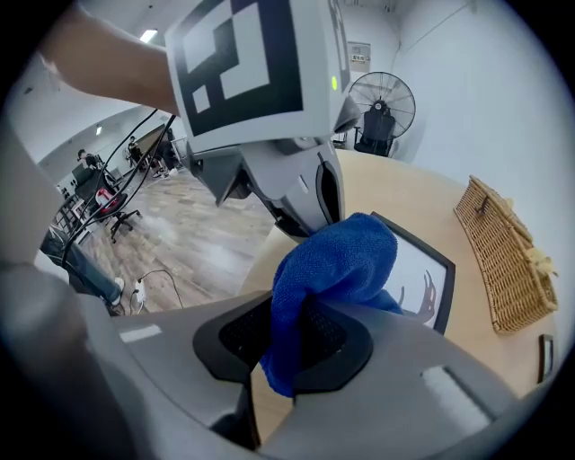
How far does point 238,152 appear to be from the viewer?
4.5cm

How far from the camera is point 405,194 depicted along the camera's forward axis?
0.255m

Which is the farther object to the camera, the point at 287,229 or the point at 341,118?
the point at 287,229

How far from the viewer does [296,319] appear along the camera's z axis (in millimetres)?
85

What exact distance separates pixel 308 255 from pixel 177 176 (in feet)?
12.575

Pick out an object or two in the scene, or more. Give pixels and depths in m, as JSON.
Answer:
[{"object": "cloth", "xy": [337, 261], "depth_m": 0.087}]

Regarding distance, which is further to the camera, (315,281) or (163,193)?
(163,193)

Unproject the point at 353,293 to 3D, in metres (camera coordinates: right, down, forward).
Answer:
(0.050, 0.052, 0.091)

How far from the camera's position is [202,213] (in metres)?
1.499

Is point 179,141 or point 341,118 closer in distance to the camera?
point 341,118

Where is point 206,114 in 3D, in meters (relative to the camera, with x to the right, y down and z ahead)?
(-0.031, -0.042, 0.038)

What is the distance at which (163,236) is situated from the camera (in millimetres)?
1258

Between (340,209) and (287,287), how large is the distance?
3.37 inches

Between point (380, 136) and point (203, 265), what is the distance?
8.567ft

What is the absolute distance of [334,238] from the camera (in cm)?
9.3

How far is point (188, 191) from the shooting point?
6.419 ft

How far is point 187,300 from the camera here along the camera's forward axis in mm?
791

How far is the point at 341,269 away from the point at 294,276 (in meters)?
0.033
